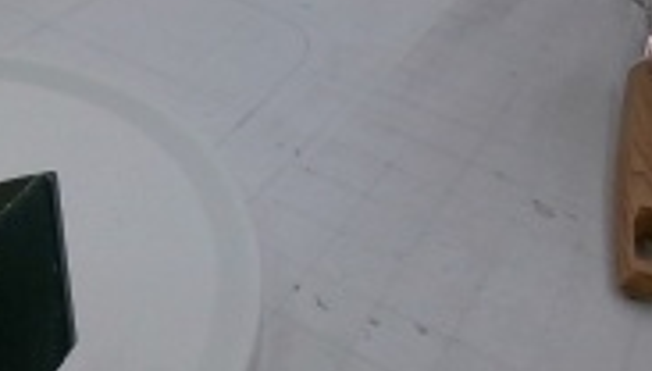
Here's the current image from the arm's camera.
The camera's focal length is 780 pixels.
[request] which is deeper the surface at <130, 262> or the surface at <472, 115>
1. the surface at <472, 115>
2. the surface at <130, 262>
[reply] 1
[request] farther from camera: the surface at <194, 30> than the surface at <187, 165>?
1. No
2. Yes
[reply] 2
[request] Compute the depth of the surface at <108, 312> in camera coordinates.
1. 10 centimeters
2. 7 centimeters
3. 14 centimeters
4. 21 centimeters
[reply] 4
